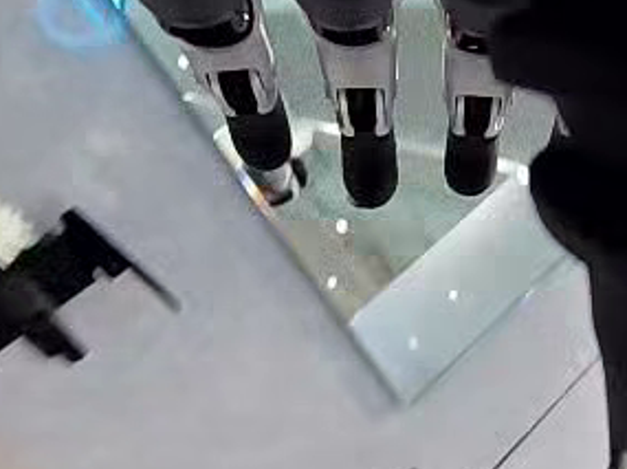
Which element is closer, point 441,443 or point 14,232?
point 14,232

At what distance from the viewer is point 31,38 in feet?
1.74

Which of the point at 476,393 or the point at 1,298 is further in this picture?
the point at 476,393

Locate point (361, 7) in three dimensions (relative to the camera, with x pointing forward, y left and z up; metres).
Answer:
(0.110, -0.008, 0.036)

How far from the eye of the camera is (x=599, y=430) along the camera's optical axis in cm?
101.2

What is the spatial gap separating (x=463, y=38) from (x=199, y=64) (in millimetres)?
55

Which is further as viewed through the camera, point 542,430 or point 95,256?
point 542,430

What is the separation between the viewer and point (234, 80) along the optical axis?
0.503ft

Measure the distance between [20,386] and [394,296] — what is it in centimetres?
36.3

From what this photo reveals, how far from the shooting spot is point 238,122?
16.9cm

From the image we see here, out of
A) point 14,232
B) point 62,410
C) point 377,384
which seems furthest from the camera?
point 377,384

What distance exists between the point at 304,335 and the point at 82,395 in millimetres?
206

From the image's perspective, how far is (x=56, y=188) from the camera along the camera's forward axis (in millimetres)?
556

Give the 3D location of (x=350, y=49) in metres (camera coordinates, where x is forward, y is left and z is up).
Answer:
(0.144, -0.008, 0.039)

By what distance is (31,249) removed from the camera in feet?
1.66

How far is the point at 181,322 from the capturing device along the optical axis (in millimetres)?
624

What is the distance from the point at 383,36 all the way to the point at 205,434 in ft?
1.90

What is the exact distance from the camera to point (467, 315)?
0.81m

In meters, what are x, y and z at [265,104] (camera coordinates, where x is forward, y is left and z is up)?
(0.165, 0.011, 0.030)

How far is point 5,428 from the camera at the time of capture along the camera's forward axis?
1.866ft

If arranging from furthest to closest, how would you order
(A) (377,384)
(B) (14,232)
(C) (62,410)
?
(A) (377,384)
(C) (62,410)
(B) (14,232)

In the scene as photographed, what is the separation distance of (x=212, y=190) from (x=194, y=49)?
0.48m

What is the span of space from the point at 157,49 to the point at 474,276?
434 millimetres
